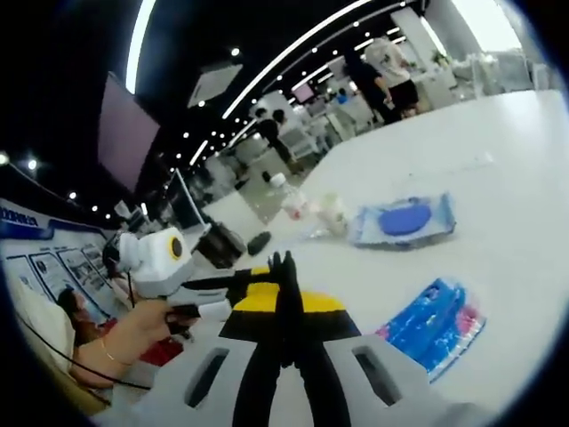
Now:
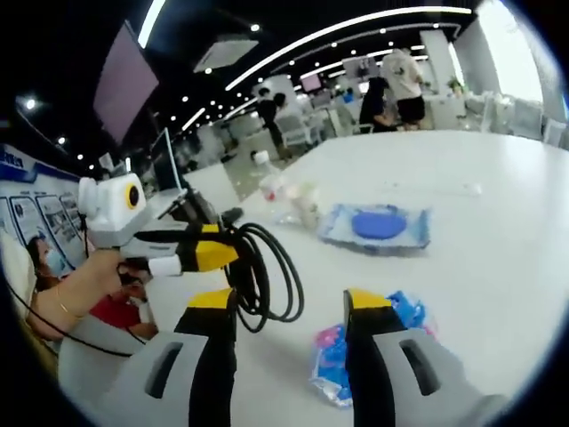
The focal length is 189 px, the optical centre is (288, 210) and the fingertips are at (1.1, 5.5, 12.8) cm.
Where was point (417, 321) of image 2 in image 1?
[458, 303]
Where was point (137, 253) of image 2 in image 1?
[185, 301]
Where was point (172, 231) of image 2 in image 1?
[221, 278]
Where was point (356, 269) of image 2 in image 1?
[393, 267]
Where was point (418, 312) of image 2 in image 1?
[458, 295]
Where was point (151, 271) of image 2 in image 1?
[201, 317]
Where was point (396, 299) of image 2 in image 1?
[436, 287]
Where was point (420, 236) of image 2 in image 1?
[445, 220]
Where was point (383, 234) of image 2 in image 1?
[411, 227]
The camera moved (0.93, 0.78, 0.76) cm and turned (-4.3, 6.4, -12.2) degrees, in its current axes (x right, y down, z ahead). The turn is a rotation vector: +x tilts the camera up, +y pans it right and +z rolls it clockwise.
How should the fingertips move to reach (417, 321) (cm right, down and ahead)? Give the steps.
Same point in image 1: (458, 303)
Lens distortion: too large to triangulate
Depth by eye ~ 13.6 cm
Right of the camera ~ 13.3 cm
Down from the camera ~ 11.6 cm
From the fingertips = (right, down, depth) - fingertips = (13.3, 11.6, 13.6) - (1.1, 5.5, 12.8) = (12.2, 6.1, 0.8) cm
Between the fingers? no
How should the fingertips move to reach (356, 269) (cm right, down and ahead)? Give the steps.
Same point in image 1: (393, 267)
Lens distortion: too large to triangulate
Depth by eye ~ 27.0 cm
Right of the camera ~ 10.5 cm
Down from the camera ~ 9.2 cm
From the fingertips = (right, down, depth) - fingertips = (10.5, 9.2, 27.0) - (1.1, 5.5, 12.8) = (9.4, 3.7, 14.2) cm
Between the fingers? no
